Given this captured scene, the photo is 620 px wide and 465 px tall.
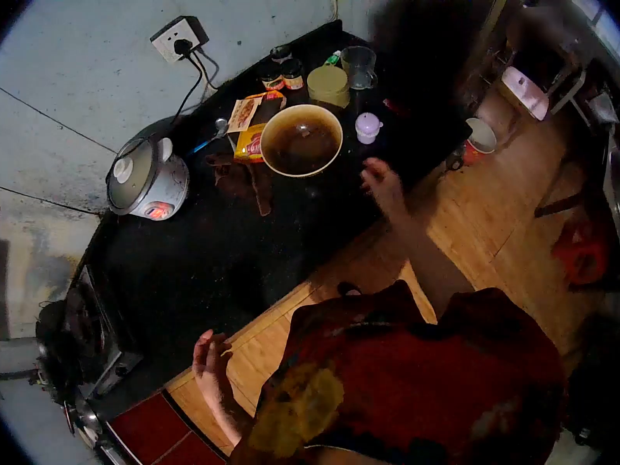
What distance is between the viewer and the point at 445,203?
4.234 ft

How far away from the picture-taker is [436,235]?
125.5 centimetres

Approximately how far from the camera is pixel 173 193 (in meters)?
0.51

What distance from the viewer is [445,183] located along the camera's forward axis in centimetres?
129.0

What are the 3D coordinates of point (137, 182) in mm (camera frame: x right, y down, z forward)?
(-377, -108, 415)

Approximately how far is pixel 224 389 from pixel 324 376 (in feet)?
0.71

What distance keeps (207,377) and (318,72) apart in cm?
66.2

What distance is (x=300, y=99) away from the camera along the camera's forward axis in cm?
66.7

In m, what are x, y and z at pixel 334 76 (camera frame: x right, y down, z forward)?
(0.055, -0.364, 0.468)

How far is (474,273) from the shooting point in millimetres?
1142

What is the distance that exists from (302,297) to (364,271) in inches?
14.45

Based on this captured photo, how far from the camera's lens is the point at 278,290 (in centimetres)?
52.7

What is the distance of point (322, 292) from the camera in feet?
3.97

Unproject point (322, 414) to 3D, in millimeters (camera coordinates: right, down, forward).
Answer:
(12, 181, 186)

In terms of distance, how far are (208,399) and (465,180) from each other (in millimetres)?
1586

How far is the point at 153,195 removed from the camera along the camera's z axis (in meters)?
0.45

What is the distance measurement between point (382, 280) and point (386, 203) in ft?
2.92
